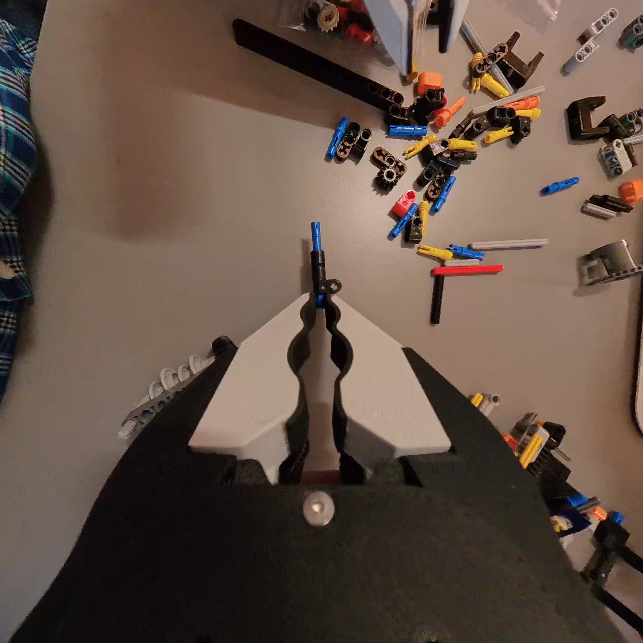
Find the distance between the small assembly near (x=318, y=264) and the camera.
Answer:
15 centimeters
Give an estimate of the distance between the surface at (x=86, y=500) and the surface at (x=399, y=453).
Answer:
18 centimeters
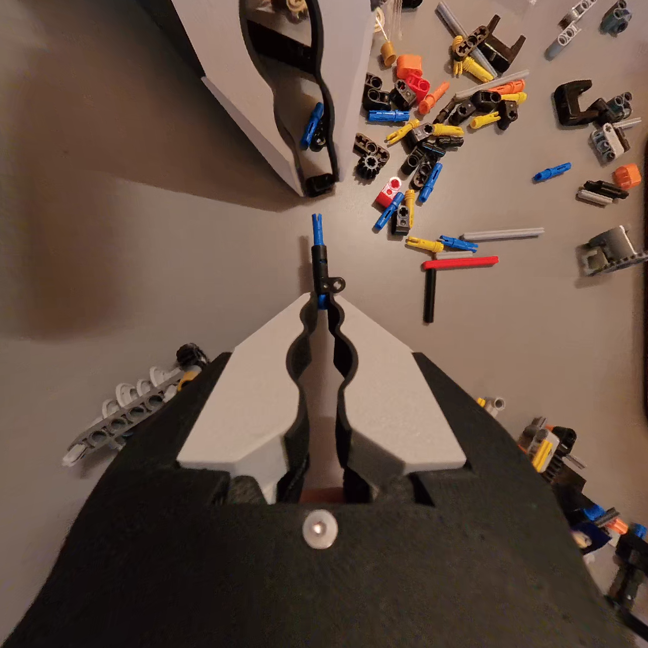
Find the distance between the built assembly near (x=567, y=479) and the camera.
Answer:
17 centimeters
Give an estimate of the distance between the surface at (x=241, y=66) and the surface at (x=239, y=22).
Answer:
1 centimeter
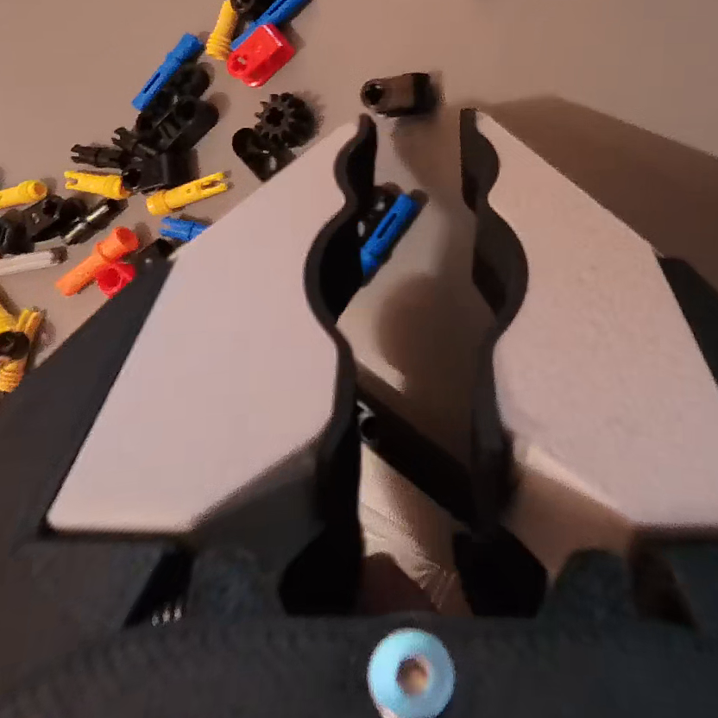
Find the distance between the surface at (x=122, y=313) and the camera.
Answer:
9 centimeters
Give an estimate of the distance between the surface at (x=153, y=154) and the blue pin near (x=387, y=231).
Answer:
7 centimeters
